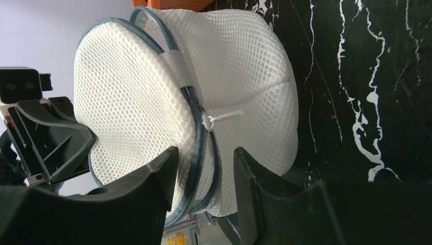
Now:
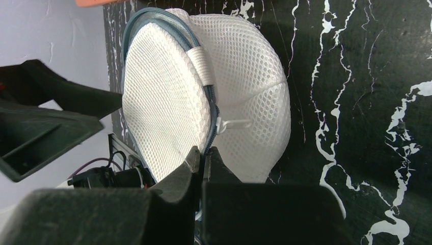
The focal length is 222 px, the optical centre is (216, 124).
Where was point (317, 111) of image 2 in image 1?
[350, 99]
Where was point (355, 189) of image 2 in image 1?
hidden
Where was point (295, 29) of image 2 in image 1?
[311, 6]
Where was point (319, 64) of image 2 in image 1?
[343, 40]
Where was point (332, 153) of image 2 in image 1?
[377, 152]
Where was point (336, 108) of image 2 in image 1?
[373, 92]
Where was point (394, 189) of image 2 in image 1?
out of view
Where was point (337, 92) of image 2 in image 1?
[370, 70]
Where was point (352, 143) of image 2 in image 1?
[402, 136]
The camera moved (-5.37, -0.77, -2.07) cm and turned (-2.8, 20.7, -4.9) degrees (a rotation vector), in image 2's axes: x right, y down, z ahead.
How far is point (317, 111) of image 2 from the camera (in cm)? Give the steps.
Same point in image 1: (350, 99)
Lens distortion: small
Without the rotation = (350, 99) rotated by (2.8, -20.7, 4.9) degrees = (259, 99)
Parallax in x = 259 − 317 = -58 px
Pixels from centre = 259 − 216 = 43 px
Depth = (focal length × move right − pixels from centre × move ahead) / parallax = (222 × (-5.37) − 43 × (-2.07)) / (-58) = (-1192.14 − (-89.01)) / (-58) = -1103.13 / (-58) = 19.0 cm
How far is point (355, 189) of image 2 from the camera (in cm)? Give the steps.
Same point in image 1: hidden, so can't triangulate
Estimated depth ≈ 17.4 cm
